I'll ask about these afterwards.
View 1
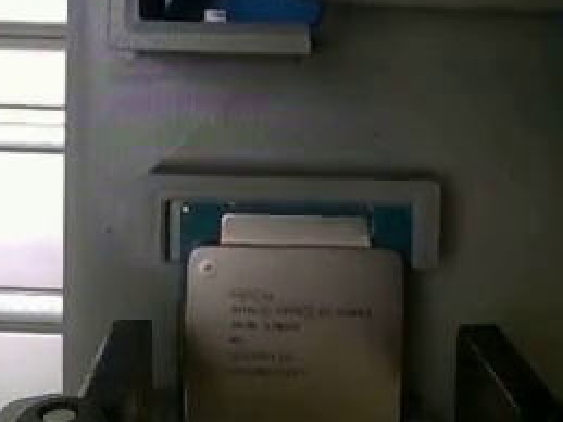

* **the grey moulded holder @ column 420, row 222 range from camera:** 16.9 centimetres.
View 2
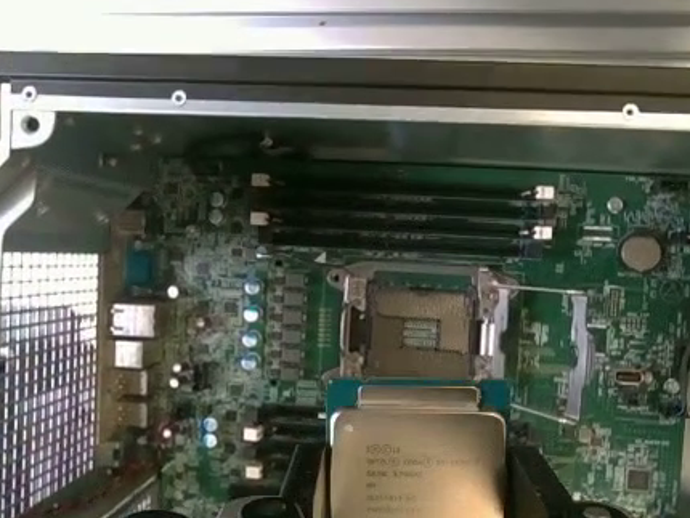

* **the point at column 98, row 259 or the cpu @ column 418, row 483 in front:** The cpu @ column 418, row 483.
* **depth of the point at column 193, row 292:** 35.7 centimetres.
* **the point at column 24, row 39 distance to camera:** 39.1 centimetres.
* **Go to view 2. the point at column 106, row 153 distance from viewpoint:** 26.9 centimetres.
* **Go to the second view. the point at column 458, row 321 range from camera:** 33.9 centimetres.
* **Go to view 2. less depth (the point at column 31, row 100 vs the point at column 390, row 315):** The point at column 31, row 100.
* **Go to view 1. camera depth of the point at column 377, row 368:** 17.0 centimetres.
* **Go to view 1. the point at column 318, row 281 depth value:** 16.8 centimetres.
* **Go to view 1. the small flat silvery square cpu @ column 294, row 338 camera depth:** 16.9 centimetres.
